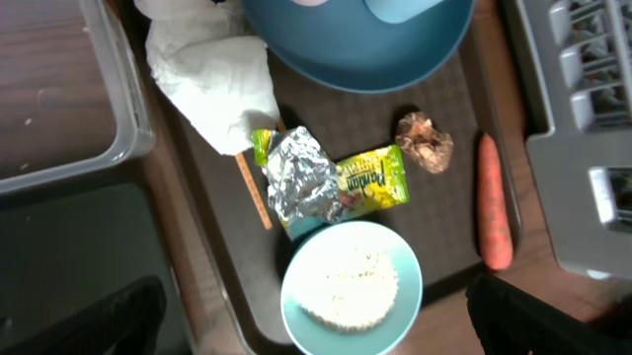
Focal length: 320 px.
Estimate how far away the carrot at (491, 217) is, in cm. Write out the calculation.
True span ≈ 12.8 cm
Edge pixels: (480, 141), (499, 269)
Span in the image = sqrt((499 - 480)^2 + (269 - 141)^2) = 129 px
Distance = focal length * true span / span in the image = 320 * 12.8 / 129 = 31.8 cm
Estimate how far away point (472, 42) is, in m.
0.319
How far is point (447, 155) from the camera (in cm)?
29.3
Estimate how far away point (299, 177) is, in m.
0.268
